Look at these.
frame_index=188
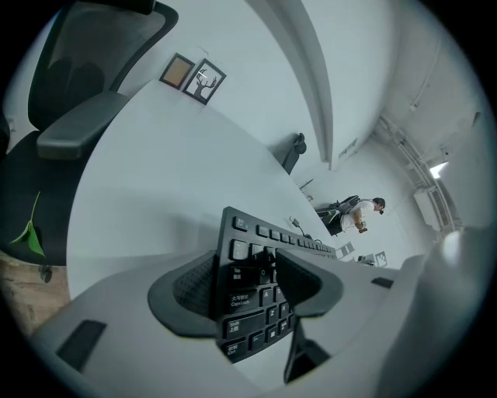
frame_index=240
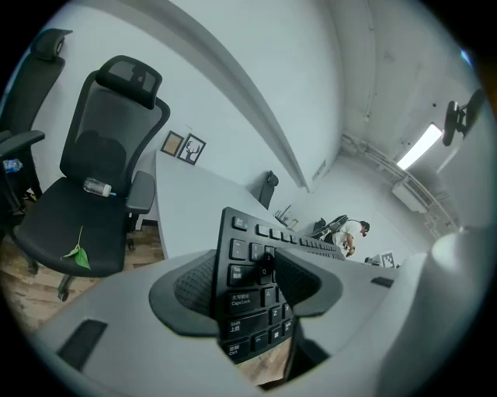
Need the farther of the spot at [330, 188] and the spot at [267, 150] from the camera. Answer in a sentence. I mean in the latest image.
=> Between the spot at [267, 150] and the spot at [330, 188], the one that lies farther from the camera is the spot at [330, 188].
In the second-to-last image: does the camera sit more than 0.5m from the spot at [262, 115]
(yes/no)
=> Yes.
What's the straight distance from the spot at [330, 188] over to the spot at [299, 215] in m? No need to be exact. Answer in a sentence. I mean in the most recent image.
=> From the spot at [330, 188] to the spot at [299, 215] it is 1.0m.
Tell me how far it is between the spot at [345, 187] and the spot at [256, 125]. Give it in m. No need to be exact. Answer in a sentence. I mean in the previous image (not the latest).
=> The spot at [345, 187] and the spot at [256, 125] sit about 2.7m from each other.
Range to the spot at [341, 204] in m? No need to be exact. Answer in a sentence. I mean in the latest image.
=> The range from the camera to the spot at [341, 204] is 2.4m.
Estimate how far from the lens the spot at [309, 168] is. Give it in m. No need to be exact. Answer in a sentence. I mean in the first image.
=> The camera is separated from the spot at [309, 168] by 2.0m.
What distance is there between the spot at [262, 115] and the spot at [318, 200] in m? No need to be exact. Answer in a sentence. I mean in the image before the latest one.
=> In the real scene, the spot at [262, 115] and the spot at [318, 200] are separated by 2.6m, point to point.
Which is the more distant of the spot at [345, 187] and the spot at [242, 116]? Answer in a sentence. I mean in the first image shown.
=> Of the spot at [345, 187] and the spot at [242, 116], the more remote from the camera is the spot at [345, 187].
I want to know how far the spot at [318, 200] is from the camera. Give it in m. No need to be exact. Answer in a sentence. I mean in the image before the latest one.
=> The z-distance from the camera to the spot at [318, 200] is 2.6m.
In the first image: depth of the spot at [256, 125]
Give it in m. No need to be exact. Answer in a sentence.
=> From the look of it, the spot at [256, 125] is 0.8m from the camera.
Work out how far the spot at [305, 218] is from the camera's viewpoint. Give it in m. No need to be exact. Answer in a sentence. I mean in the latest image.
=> The camera depth at the spot at [305, 218] is 2.8m.
